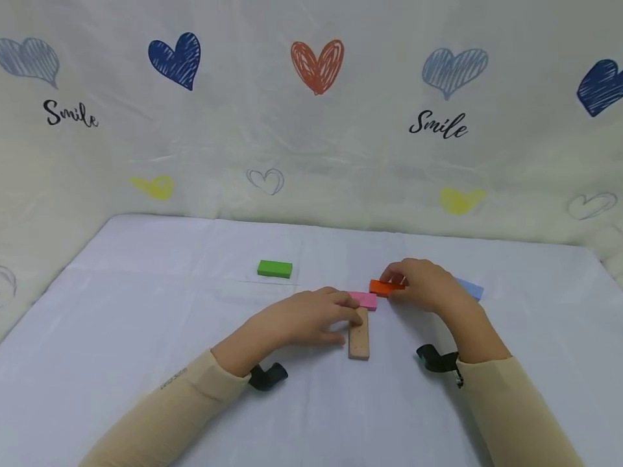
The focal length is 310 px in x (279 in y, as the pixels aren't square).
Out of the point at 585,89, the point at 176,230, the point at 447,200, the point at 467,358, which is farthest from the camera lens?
the point at 176,230

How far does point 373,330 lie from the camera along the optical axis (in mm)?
482

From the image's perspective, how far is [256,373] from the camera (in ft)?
1.29

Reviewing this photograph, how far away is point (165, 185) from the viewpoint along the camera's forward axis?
1.992 feet

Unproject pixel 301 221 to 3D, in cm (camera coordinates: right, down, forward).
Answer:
(-2.3, -3.1, 69.3)

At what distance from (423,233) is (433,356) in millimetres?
304

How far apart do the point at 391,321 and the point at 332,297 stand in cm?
12.4

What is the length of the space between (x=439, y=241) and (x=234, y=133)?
1.540ft

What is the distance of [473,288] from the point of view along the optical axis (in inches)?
20.43

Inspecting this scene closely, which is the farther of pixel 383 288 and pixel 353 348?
pixel 383 288

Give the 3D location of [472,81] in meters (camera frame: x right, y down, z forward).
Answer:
(0.225, -0.236, 0.429)

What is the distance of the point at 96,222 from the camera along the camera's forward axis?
25.82 inches

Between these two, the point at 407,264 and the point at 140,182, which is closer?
the point at 407,264

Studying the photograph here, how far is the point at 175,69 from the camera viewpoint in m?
0.48

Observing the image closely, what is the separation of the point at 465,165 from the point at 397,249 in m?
0.21

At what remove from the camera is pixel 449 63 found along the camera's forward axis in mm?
418

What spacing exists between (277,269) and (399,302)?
0.22m

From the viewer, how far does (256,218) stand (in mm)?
708

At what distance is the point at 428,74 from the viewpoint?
0.43 metres

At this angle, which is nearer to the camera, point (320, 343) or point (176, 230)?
point (320, 343)

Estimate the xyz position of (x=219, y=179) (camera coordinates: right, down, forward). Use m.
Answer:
(-0.192, -0.125, 0.632)

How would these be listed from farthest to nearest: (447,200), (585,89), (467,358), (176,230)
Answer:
(176,230) → (447,200) → (585,89) → (467,358)

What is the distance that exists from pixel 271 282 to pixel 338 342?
18.9cm
